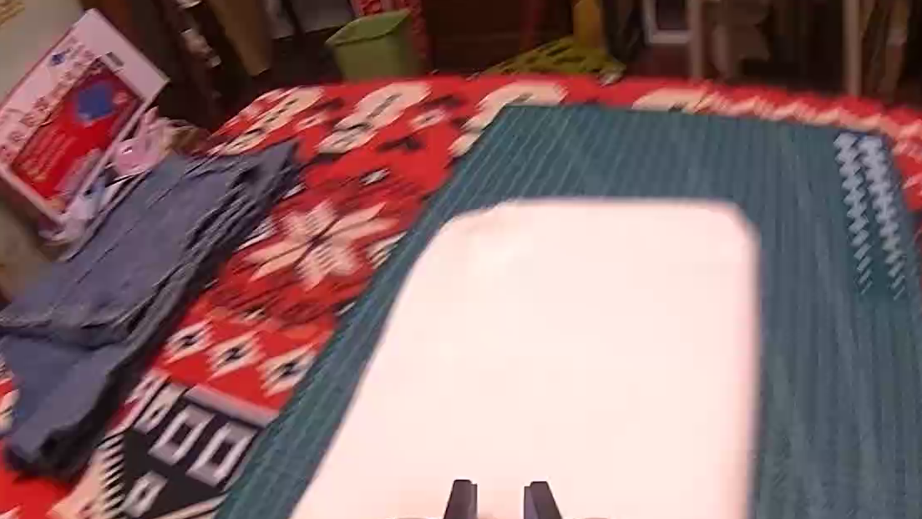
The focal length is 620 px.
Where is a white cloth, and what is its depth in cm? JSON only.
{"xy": [582, 347], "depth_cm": 21.8}
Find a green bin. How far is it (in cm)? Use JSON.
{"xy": [373, 45], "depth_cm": 164.5}
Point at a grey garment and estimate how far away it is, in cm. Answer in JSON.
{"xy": [85, 328], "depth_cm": 33.7}
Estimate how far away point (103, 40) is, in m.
1.262
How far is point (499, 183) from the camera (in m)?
0.392
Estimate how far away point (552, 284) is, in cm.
24.1
